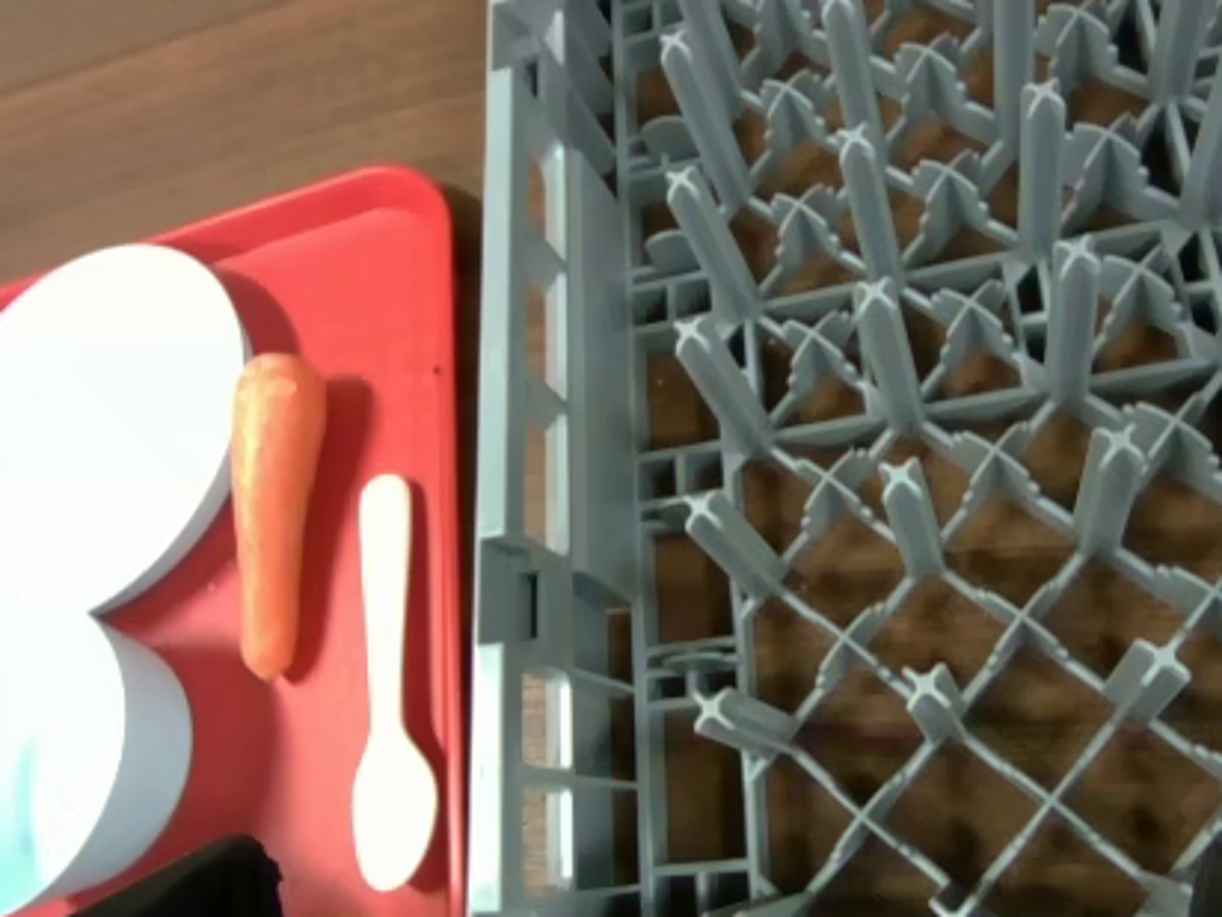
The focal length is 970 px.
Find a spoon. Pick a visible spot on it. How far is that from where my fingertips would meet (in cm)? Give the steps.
Where the fingertips would meet: pixel (729, 885), depth ≈ 9.5 cm
Spoon: pixel (392, 698), depth ≈ 35.3 cm
Forward = object depth - fingertip depth = 35.3 - 9.5 = 25.8 cm
Right of the fingertips ≈ -12.4 cm
Down from the fingertips ≈ 2.7 cm
Total distance = √(forward² + right² + down²) = √(25.8² + (-12.4)² + 2.7²) = 28.8 cm
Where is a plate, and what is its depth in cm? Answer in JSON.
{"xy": [75, 431], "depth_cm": 45.1}
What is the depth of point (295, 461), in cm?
38.3
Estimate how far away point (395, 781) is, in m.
0.344
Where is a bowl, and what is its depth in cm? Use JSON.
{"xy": [1, 784], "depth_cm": 39.0}
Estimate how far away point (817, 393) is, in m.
0.344
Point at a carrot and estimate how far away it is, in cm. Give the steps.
Location: (274, 505)
Opposite edges: (278, 354), (278, 678)
Span in the image = 678 - 354 = 324 px
True span ≈ 12.9 cm
Distance = focal length × true span / span in the image = 970 × 12.9 / 324 = 38.6 cm
